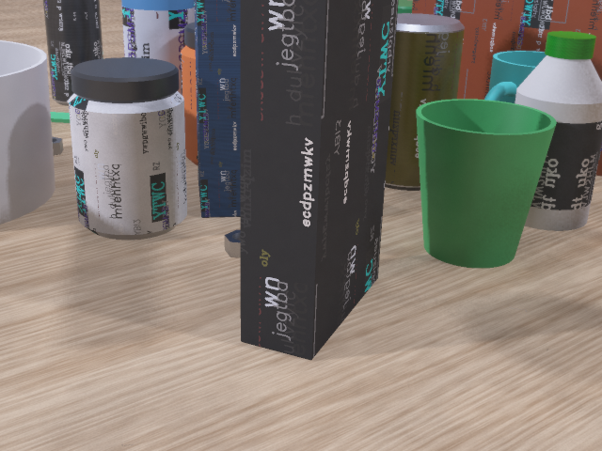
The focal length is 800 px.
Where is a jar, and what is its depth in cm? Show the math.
Location: (128, 147)
Endpoints: (124, 57), (131, 238)
Size in the image = √((131 − 124)² + (238 − 57)²) = 181 px
True size ≈ 11.5 cm
Distance from the camera = focal length × true size ÷ size in the image = 800 × 11.5 ÷ 181 = 50.8 cm
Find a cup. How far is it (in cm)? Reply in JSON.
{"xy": [479, 177], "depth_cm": 44.6}
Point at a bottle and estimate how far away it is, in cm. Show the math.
Location: (575, 132)
Endpoints: (558, 31), (558, 230)
Size in the image = 230 − 31 = 199 px
True size ≈ 13.0 cm
Distance from the camera = focal length × true size ÷ size in the image = 800 × 13.0 ÷ 199 = 52.3 cm
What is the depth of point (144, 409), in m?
0.34
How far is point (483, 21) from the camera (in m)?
0.65
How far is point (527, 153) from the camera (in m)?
0.44
